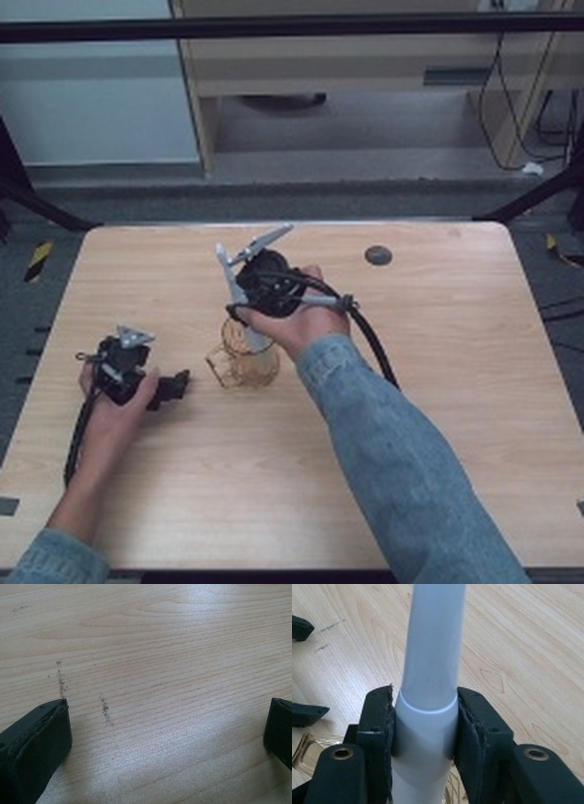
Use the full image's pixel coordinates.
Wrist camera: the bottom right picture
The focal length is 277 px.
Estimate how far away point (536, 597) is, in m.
0.315
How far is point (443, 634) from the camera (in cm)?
7.4
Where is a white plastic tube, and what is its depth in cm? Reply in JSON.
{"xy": [434, 635], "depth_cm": 7.4}
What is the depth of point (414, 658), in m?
0.079
